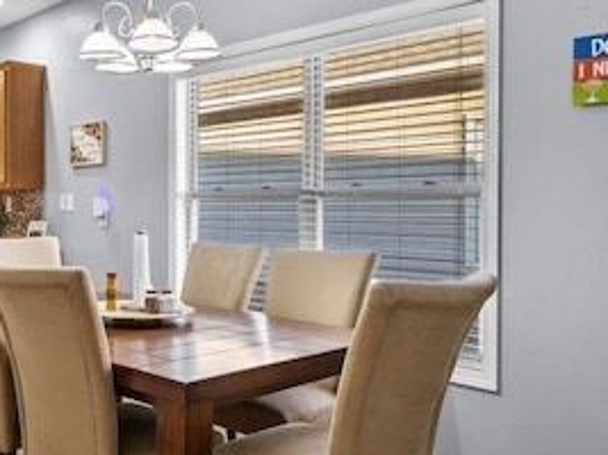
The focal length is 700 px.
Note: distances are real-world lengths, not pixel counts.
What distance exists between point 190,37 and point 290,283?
113 cm

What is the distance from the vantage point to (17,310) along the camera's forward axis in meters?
1.89

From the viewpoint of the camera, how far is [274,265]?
314 cm

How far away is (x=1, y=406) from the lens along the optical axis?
2.24m

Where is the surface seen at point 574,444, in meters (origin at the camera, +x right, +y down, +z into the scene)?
(0.92, 0.76, 2.76)

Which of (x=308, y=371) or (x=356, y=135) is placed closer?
(x=308, y=371)

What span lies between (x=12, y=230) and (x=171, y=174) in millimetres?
1958

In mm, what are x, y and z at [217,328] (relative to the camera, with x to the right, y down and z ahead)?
(-321, 366, 2550)

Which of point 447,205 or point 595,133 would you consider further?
point 447,205

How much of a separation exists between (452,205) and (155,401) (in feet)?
5.80

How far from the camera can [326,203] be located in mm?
3568

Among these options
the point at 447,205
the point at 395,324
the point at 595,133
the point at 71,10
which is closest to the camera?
the point at 395,324

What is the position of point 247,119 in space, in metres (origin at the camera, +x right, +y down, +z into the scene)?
(-0.32, -0.59, 3.84)

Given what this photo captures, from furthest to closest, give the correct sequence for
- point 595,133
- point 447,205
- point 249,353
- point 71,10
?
point 71,10, point 447,205, point 595,133, point 249,353

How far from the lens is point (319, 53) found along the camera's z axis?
348cm

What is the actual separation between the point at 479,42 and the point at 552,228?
2.68ft

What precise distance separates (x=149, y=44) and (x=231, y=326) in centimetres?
107

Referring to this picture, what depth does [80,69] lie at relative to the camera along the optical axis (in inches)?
182

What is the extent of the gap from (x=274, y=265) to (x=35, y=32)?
3141mm

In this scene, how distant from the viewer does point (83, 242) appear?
4.66m

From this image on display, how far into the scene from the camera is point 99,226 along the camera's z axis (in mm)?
4528

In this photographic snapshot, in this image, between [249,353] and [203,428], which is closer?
[203,428]

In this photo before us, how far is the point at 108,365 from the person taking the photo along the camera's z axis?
186cm
